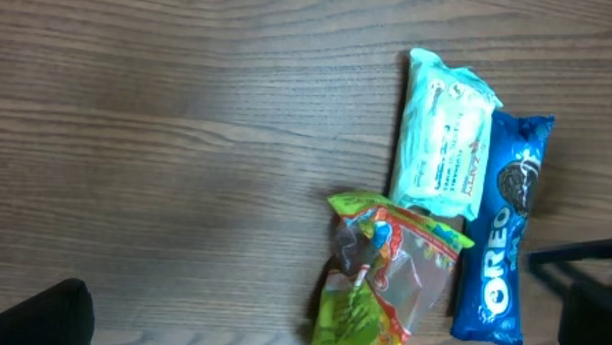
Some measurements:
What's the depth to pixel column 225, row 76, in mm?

The depth is 333 mm.

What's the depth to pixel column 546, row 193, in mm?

The depth is 389 mm.

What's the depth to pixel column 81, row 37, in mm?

The depth is 314 mm.

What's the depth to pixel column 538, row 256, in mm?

The depth is 312 mm.

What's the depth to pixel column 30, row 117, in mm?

The depth is 315 mm.

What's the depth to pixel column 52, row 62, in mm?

The depth is 313 mm.

